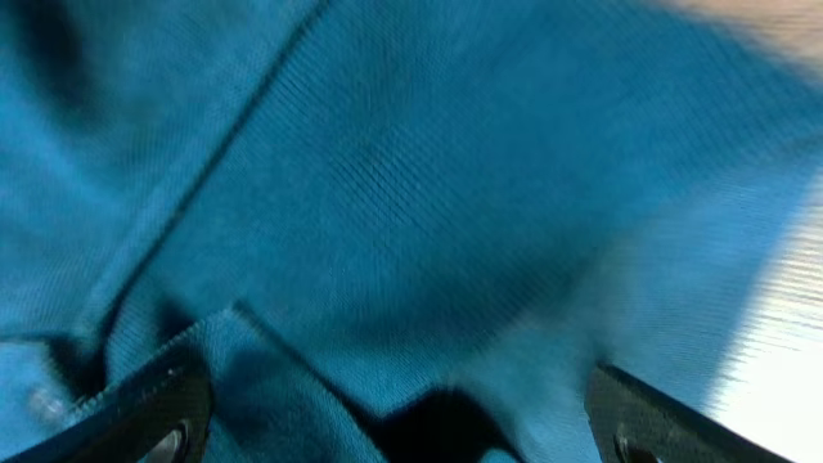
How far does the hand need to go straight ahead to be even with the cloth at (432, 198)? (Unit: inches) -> Roughly 1.9 in ahead of the tips.
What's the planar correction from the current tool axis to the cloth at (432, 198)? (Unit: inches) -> You'd move 0.3 in right and 1.1 in up.
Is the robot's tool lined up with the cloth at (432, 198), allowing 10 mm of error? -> no
